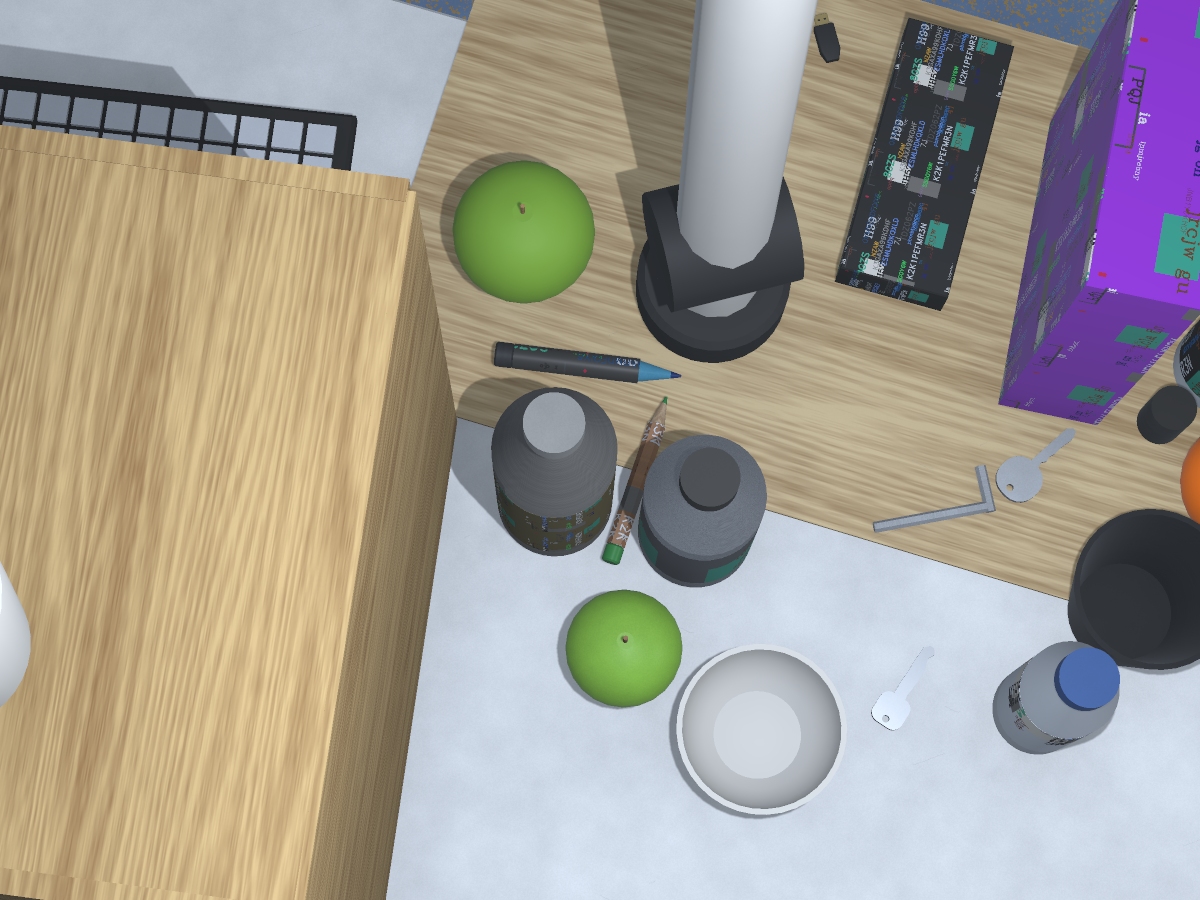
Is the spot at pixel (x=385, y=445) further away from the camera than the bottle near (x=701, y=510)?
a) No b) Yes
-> a
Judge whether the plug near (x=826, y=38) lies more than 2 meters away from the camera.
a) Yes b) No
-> b
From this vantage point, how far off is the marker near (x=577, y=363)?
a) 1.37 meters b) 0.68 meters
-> a
